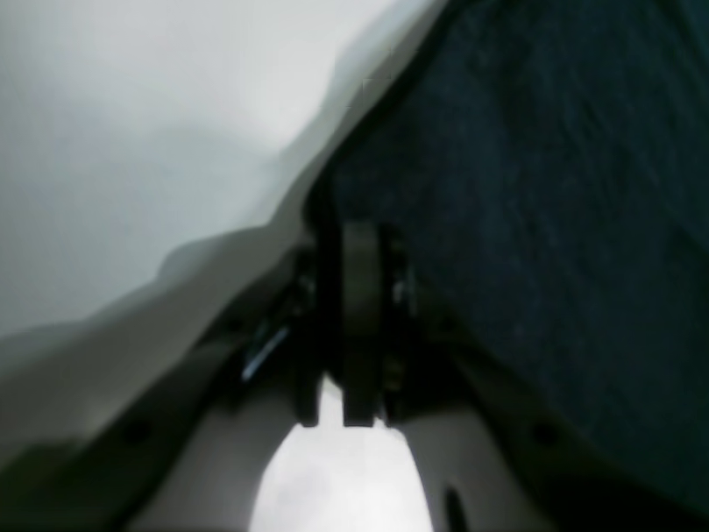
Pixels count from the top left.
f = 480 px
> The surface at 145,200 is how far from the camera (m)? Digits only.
0.105
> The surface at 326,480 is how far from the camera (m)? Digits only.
0.122
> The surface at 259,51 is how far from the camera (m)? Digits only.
0.118
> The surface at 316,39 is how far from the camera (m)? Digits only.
0.125
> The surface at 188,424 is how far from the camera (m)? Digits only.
0.062
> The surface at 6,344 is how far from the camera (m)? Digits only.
0.093
